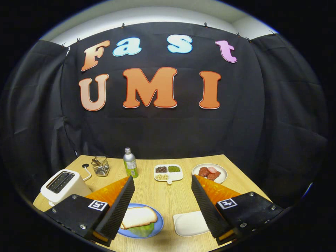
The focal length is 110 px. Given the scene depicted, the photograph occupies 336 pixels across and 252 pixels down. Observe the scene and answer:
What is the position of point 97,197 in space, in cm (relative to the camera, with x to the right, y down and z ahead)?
(-6.8, 7.8, 7.3)

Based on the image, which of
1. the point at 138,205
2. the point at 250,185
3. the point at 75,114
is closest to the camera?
the point at 138,205

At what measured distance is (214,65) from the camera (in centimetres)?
67.2

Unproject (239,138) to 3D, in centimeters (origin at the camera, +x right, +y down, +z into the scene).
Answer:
(59.4, 11.4, 81.3)

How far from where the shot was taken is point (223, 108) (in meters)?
0.756

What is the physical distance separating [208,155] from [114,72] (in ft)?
3.369

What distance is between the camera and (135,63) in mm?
661

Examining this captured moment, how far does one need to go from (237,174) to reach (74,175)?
83.4 cm

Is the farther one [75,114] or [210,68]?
[75,114]

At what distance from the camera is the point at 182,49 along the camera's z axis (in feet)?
2.078

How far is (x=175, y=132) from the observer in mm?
797

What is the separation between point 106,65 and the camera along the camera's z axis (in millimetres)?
664

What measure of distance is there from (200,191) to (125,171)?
0.612m

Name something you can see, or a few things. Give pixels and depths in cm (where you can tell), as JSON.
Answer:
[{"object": "blue plate", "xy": [157, 225]}, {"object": "small wire basket", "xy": [101, 166]}, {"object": "cream toaster", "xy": [63, 185]}, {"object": "green-labelled bottle", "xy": [130, 163], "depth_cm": 50.8}, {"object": "white tray", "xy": [189, 223]}, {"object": "white divided dish", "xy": [168, 173], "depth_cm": 58.4}]

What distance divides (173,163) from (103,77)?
0.867 meters

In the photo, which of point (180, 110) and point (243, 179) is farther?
point (180, 110)

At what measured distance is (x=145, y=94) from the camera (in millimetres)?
718

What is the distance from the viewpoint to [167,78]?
68.7cm
